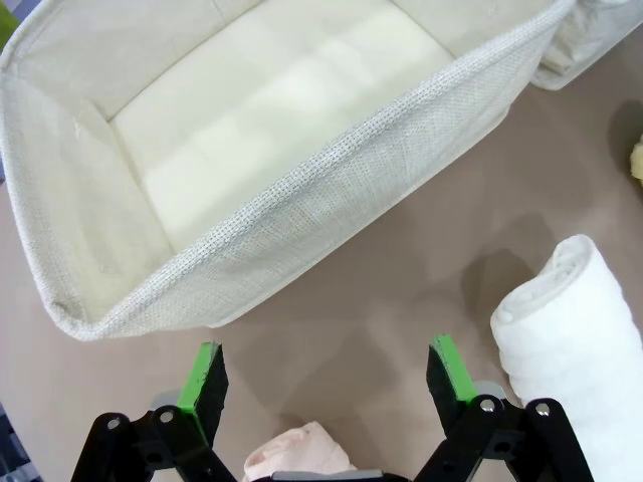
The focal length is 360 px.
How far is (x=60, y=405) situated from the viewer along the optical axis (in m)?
0.257

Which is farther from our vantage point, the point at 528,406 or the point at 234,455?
the point at 234,455

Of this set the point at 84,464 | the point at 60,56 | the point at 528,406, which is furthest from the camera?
the point at 60,56

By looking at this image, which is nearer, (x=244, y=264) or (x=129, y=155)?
(x=244, y=264)

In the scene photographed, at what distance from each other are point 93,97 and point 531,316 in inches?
13.52

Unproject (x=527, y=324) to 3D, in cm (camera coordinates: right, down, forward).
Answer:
(10.8, 4.1, 16.6)

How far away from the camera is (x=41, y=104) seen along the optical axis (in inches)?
6.84

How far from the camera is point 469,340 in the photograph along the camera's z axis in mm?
225

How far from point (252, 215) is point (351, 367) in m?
0.157

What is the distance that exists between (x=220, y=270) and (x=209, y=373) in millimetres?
38

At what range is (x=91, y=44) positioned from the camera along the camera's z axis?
0.193 metres

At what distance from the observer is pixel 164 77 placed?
27.1 cm

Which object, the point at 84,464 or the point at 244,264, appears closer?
the point at 84,464

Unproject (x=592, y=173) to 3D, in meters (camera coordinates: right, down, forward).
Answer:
(0.210, -0.057, 0.224)

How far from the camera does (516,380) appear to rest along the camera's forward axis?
189 mm

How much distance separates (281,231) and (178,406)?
2.78 inches

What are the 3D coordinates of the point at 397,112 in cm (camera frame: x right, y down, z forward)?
(2.4, -4.2, 10.7)

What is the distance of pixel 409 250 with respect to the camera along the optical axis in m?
0.236

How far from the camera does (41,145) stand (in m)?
0.162

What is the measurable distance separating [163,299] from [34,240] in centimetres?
7.6

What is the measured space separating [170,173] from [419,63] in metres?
0.207

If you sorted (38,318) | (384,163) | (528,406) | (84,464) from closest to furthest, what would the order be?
(84,464) < (528,406) < (384,163) < (38,318)

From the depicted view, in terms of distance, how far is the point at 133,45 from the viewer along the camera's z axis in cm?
22.5
